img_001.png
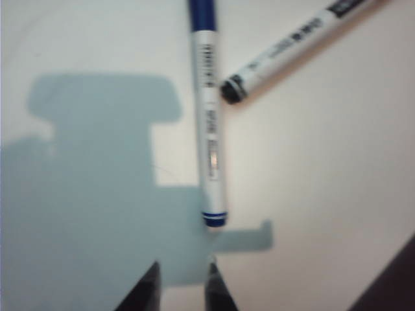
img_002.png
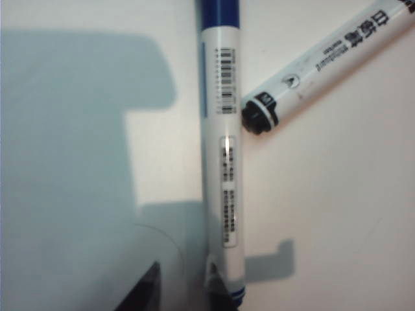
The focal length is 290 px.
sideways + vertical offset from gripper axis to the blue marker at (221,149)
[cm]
Slide 1.2 centimetres to the right and 2.6 centimetres up.
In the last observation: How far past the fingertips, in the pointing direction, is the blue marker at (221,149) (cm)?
Approximately 3.7 centimetres.
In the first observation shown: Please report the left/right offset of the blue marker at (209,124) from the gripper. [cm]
Approximately 0.6 centimetres to the right.
